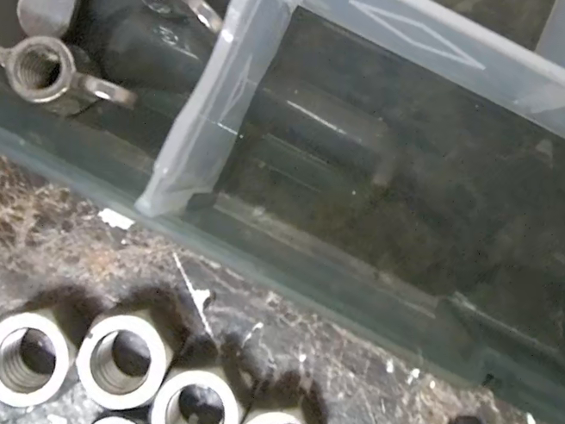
[request] camera to the point at column 251, row 322 distance pls
I need it in cm.
[reply] 18.3
[request] camera to the point at column 45, row 359 distance pls
I need it in cm.
[reply] 19.0
[request] camera to the point at column 39, row 15 distance pls
I need it in cm.
[reply] 17.1
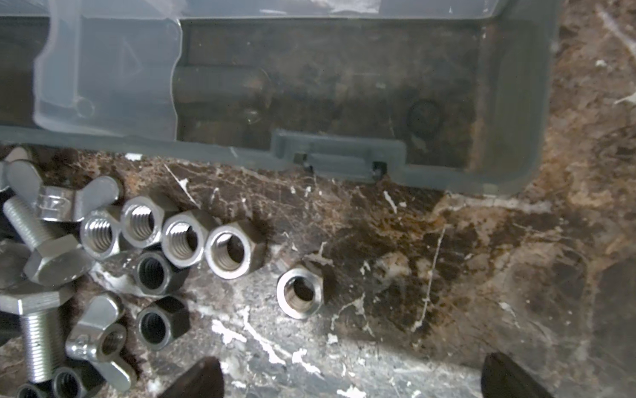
[request] camera to the point at column 38, row 122 distance pls
I need it in cm.
[reply] 10.5
[request] camera to the point at column 239, row 263 distance pls
I need it in cm.
[reply] 14.9
[request] camera to the point at column 111, row 47 distance pls
I need it in cm.
[reply] 12.5
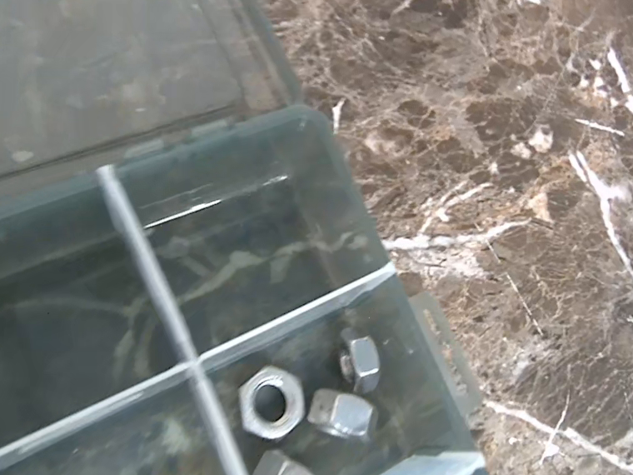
[request] camera to the point at column 482, row 374 distance pls
I need it in cm.
[reply] 24.6
[request] camera to the point at column 260, row 6 distance pls
I need it in cm.
[reply] 26.2
[request] camera to the point at column 518, row 310 distance pls
I need it in cm.
[reply] 26.0
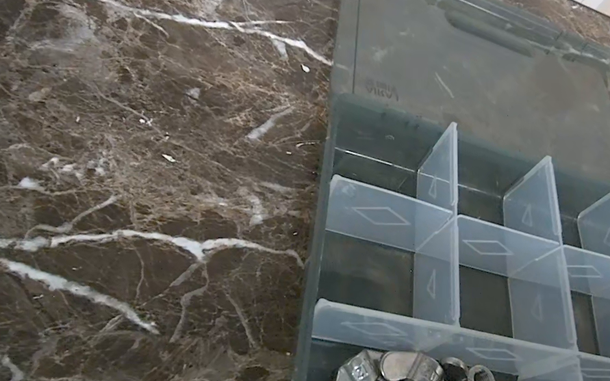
[request] camera to the point at column 44, row 256 distance pls
I need it in cm.
[reply] 25.5
[request] camera to the point at column 18, row 225 distance pls
I need it in cm.
[reply] 26.0
[request] camera to the point at column 547, row 243 distance pls
I need it in cm.
[reply] 25.7
